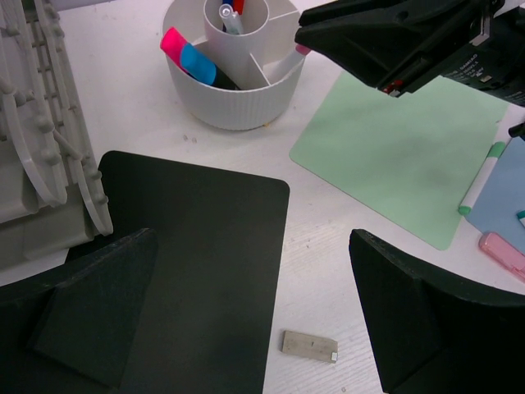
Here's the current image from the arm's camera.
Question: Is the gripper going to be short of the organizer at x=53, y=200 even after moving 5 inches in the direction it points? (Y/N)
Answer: N

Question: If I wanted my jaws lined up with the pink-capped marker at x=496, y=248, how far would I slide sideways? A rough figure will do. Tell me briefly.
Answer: For the pink-capped marker at x=496, y=248: 11 inches to the right.

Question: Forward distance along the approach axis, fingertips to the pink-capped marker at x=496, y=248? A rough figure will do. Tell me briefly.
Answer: 4 inches more.

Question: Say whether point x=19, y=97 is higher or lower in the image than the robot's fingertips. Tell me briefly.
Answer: In the image, point x=19, y=97 appears higher than the robot's fingertips.

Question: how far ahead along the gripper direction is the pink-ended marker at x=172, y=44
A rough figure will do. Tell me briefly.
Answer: 8 inches forward.

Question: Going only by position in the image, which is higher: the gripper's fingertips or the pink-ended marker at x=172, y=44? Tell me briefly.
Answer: In the image, the pink-ended marker at x=172, y=44 appears higher than the gripper's fingertips.

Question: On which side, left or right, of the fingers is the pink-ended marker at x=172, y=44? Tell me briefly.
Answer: For the pink-ended marker at x=172, y=44, it's left.

